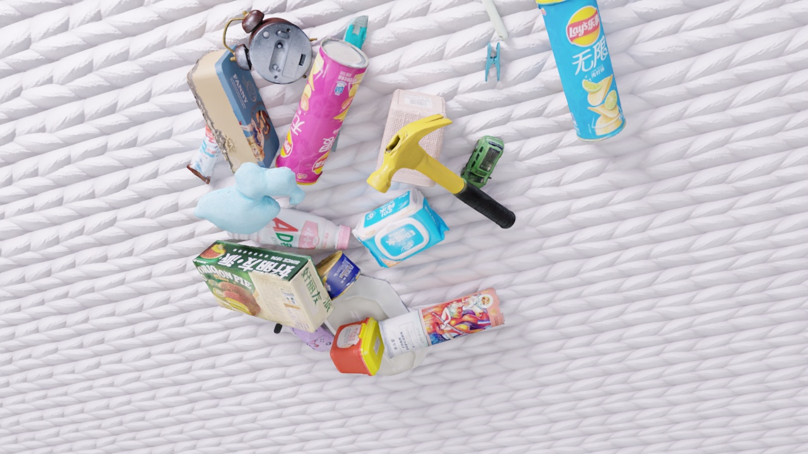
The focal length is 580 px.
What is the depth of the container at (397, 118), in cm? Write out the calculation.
Edge pixels: (422, 92), (404, 183)
Physical size across the line of sight ~ 13.5 cm
Size in the image = sqrt((422 - 404)**2 + (183 - 92)**2) = 93 px
Distance = focal length * physical size / size in the image = 580 * 13.5 / 93 = 84.2 cm
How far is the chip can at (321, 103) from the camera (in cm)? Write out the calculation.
Edge pixels: (355, 45), (297, 183)
Physical size across the line of sight ~ 21.3 cm
Size in the image = sqrt((355 - 297)**2 + (183 - 45)**2) = 150 px
Distance = focal length * physical size / size in the image = 580 * 21.3 / 150 = 82.4 cm
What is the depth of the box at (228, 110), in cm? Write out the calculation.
Edge pixels: (211, 52), (265, 167)
Physical size across the line of sight ~ 18.3 cm
Size in the image = sqrt((265 - 211)**2 + (167 - 52)**2) = 127 px
Distance = focal length * physical size / size in the image = 580 * 18.3 / 127 = 83.6 cm
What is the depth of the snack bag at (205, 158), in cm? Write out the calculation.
Edge pixels: (206, 125), (208, 183)
Physical size across the line of sight ~ 9.2 cm
Size in the image = sqrt((208 - 206)**2 + (183 - 125)**2) = 58 px
Distance = focal length * physical size / size in the image = 580 * 9.2 / 58 = 92.0 cm
